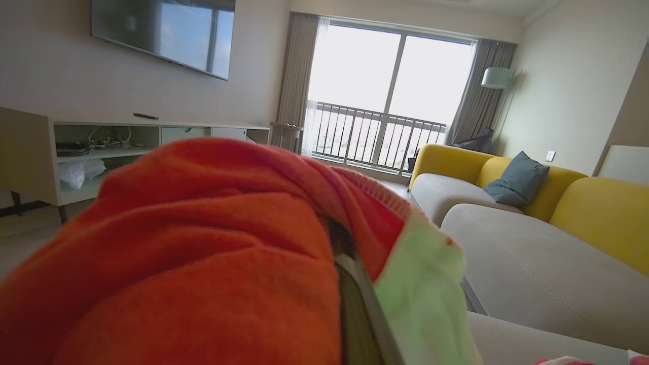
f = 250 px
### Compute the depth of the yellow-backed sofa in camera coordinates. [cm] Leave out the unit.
250

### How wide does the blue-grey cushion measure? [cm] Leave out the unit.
33

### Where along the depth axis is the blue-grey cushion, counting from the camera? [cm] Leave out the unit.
155

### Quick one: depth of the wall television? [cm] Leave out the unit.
159

